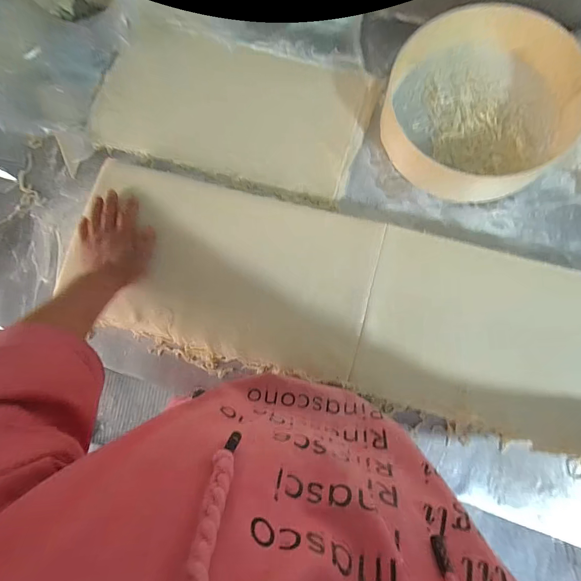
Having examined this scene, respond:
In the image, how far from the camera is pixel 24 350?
31.0cm

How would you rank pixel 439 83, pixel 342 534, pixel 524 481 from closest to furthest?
pixel 342 534
pixel 524 481
pixel 439 83

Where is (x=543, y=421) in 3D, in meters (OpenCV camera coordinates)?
(0.350, 0.181, 0.435)

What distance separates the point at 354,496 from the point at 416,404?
0.30 m

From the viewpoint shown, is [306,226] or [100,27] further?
[100,27]

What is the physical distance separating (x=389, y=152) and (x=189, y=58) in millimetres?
407

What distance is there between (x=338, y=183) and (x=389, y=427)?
396mm

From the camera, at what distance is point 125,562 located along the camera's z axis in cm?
14.2

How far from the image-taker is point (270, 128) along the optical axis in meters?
0.57

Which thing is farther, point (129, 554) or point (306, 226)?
point (306, 226)

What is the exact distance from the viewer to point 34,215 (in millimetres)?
558

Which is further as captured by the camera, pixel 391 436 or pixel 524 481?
pixel 524 481

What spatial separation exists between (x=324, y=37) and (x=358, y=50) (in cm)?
7.1

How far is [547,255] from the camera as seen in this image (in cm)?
51.5

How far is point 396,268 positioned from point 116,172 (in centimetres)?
48.0

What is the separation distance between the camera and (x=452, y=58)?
0.55 m

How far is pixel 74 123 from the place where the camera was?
56.8 centimetres

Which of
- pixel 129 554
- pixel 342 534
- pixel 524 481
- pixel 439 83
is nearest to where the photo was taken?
pixel 129 554

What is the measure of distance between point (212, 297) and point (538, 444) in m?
0.51

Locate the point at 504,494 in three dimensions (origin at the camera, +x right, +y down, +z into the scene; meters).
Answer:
(0.312, 0.298, 0.461)

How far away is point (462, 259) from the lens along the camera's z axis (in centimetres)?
46.7

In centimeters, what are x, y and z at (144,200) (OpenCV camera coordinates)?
(-23.2, -14.3, 50.7)

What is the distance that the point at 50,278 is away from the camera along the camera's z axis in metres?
0.55
